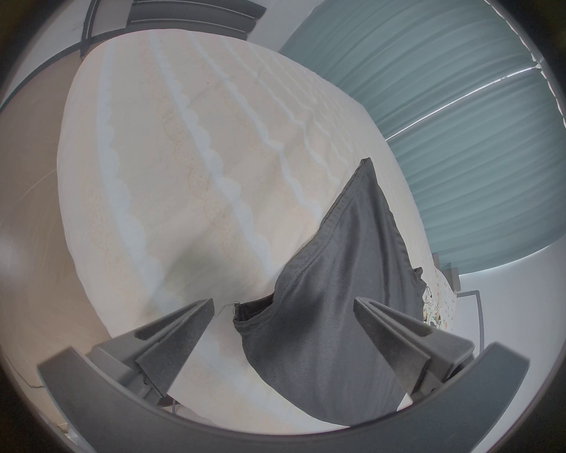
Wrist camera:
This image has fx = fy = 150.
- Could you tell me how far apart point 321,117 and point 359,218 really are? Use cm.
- Roughly 22.9 cm
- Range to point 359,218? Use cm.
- Roughly 22.3 cm
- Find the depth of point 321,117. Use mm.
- Roughly 278 mm
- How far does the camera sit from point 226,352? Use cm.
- Roughly 8.4 cm
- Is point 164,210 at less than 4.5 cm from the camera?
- No
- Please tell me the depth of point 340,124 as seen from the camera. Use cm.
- Roughly 34.1 cm
